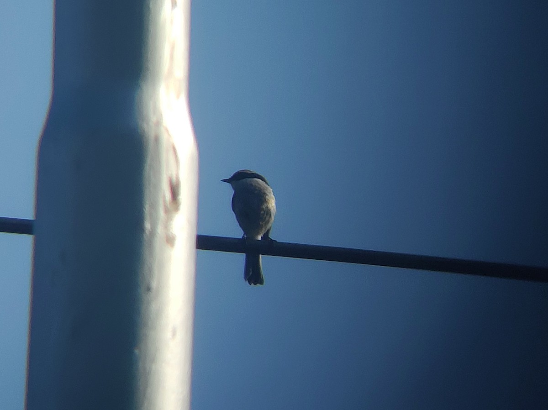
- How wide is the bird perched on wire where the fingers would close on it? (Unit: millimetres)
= 45
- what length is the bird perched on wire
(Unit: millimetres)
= 135
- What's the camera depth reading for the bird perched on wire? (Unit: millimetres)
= 1152
